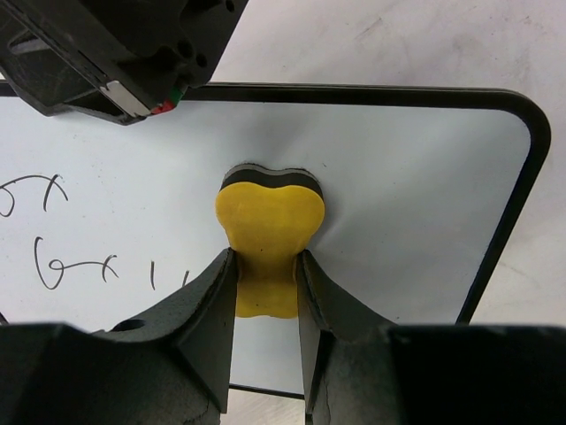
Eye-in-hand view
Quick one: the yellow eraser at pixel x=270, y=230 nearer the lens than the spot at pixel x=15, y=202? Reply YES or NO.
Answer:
YES
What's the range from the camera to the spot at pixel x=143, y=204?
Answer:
16.2 centimeters, roughly.
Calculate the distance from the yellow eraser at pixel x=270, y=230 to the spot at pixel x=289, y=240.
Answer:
Somewhere around 0.9 centimeters.
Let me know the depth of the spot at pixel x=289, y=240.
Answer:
The depth is 13.9 centimeters.
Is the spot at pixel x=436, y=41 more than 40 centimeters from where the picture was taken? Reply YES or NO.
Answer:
NO
